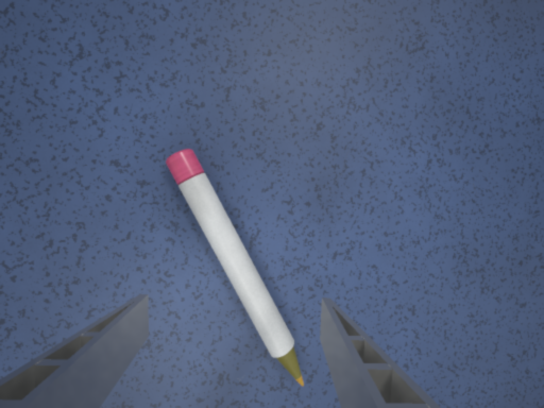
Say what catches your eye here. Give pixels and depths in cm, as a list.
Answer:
- marker (234, 258): 14.2 cm

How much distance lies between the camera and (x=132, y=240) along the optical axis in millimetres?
148

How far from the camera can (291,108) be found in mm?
162

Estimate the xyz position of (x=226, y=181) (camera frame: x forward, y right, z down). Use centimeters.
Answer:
(15.6, -2.5, -1.3)

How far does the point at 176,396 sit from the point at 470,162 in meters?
0.227

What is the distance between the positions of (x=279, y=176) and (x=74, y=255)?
0.115 meters

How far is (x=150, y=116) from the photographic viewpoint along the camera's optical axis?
0.148m

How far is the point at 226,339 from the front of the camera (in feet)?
0.516

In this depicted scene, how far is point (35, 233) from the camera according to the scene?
14.0 cm

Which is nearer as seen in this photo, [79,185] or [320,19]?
[79,185]

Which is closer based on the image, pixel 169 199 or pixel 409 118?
pixel 169 199

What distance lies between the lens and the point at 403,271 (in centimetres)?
17.6

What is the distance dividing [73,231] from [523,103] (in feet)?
0.945

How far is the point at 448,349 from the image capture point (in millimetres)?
183

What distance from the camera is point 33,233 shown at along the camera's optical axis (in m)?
0.140

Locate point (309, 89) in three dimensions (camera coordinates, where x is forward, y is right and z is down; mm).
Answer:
(164, 22, -67)

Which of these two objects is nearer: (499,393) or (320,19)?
(320,19)

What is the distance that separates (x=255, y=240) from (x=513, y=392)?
20.9cm
